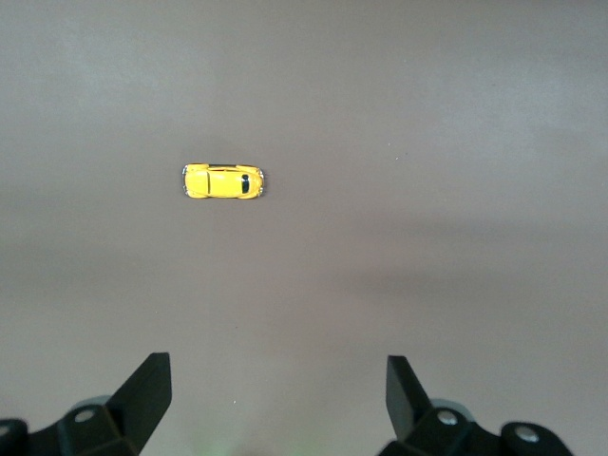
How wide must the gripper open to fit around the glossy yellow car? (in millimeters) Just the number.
46
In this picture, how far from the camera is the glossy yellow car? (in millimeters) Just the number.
498
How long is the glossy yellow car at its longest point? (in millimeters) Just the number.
109
